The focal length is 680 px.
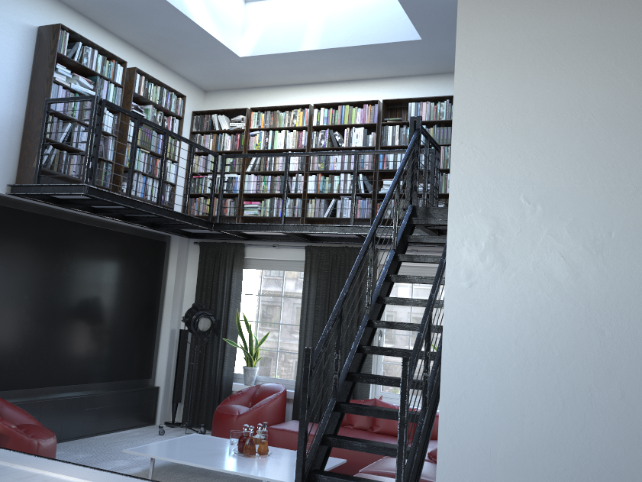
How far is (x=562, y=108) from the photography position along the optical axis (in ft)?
10.0

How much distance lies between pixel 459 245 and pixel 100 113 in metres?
4.15

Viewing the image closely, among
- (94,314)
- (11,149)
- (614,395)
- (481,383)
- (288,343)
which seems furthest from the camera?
(288,343)

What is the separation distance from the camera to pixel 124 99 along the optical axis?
7505 mm

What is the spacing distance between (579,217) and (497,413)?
3.01ft

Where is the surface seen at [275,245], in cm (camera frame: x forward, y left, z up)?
(857, 57, -6)

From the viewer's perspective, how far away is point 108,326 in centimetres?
787

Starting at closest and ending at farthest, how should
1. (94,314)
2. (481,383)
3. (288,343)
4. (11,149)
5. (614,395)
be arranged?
(614,395) < (481,383) < (11,149) < (94,314) < (288,343)

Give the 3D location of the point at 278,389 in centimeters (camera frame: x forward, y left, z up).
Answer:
(789, 50, -171)

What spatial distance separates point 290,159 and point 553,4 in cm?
553

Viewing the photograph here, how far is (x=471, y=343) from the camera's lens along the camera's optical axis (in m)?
3.08

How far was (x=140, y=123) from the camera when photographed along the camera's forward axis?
7716mm

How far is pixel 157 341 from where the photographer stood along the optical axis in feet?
28.8

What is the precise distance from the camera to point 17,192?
6.25 metres

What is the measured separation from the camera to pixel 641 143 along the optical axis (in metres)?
2.91

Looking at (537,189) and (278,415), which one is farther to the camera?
(278,415)

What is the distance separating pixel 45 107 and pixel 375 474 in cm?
441

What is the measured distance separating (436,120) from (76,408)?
5.13 meters

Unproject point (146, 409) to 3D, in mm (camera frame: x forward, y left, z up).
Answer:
(8492, 2186, -2096)

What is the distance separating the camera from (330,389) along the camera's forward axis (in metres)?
8.02

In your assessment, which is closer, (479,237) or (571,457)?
(571,457)

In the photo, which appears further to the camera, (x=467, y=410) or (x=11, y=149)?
(x=11, y=149)

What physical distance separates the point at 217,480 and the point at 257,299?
117 inches
